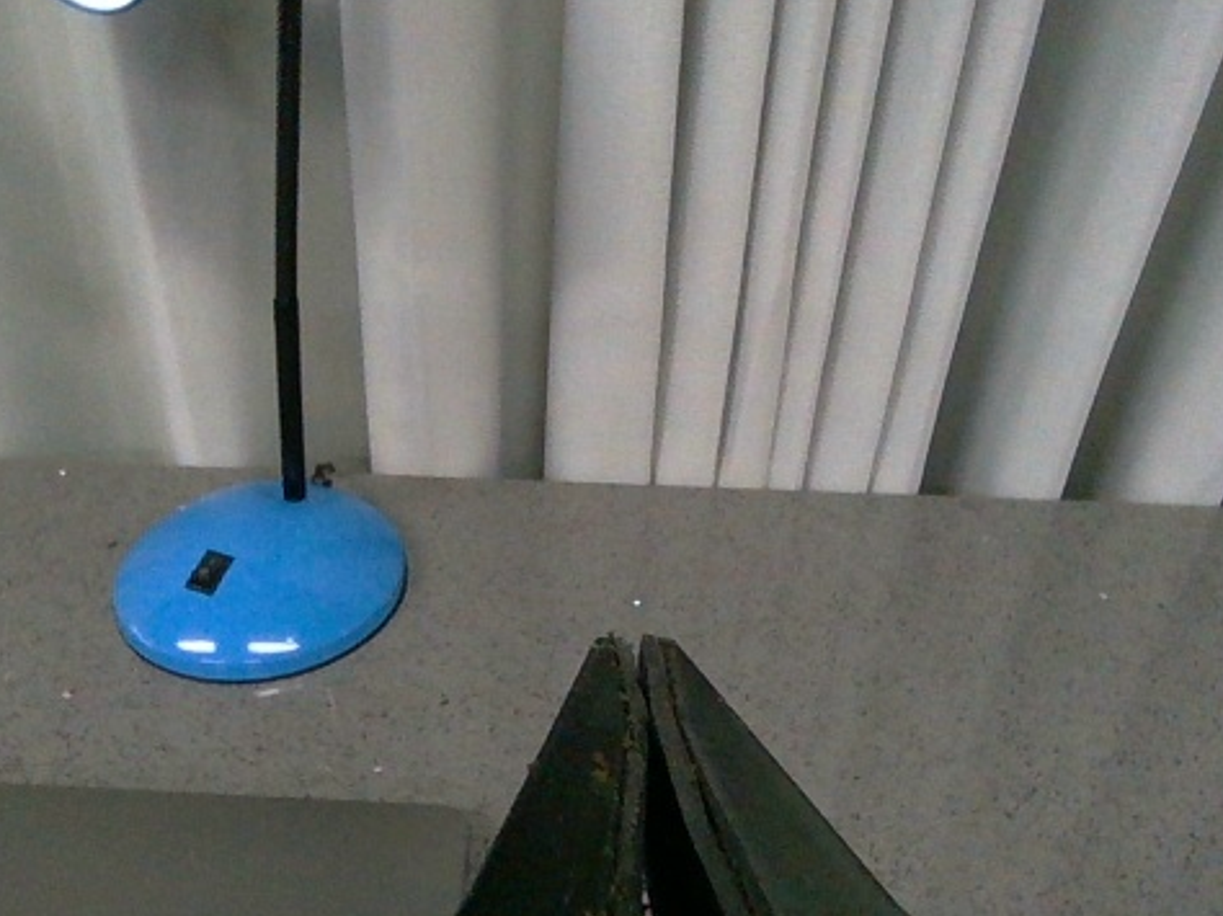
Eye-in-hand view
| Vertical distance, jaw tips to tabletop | 25cm |
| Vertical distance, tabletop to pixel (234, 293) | 11cm |
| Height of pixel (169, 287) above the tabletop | 12cm |
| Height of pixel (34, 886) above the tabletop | 0cm |
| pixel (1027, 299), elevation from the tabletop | 12cm |
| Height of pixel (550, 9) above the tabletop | 26cm |
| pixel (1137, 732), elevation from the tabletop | 0cm |
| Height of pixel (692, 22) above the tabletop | 26cm |
